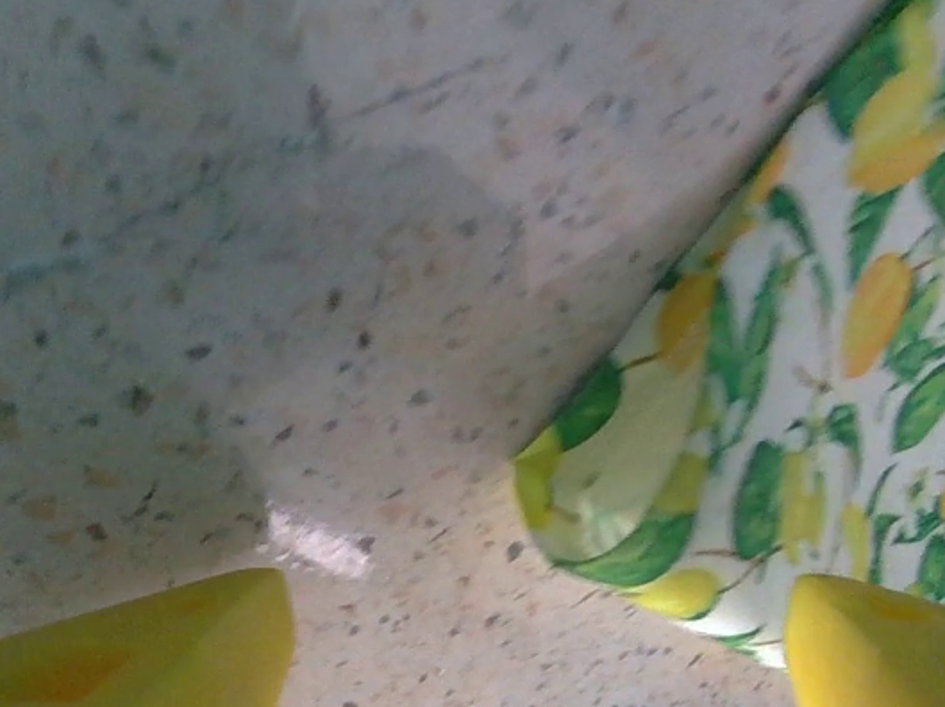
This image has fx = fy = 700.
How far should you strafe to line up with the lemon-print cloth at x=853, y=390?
Right by 2.4 inches.
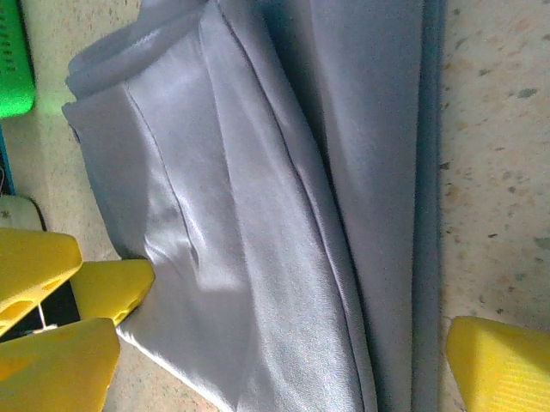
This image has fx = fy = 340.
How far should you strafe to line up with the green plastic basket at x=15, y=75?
Left by 10.1 inches.
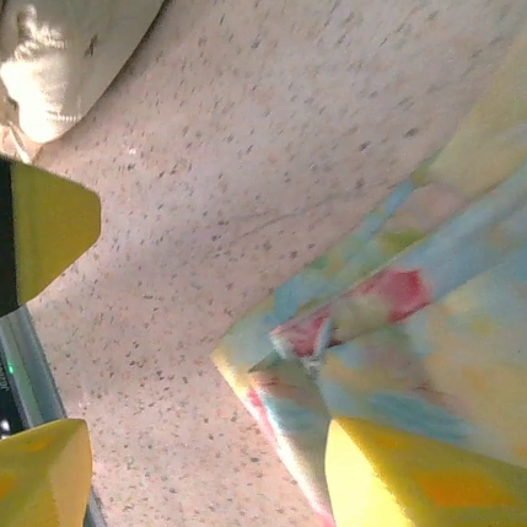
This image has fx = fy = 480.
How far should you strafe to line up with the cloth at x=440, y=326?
Right by 2.9 inches.
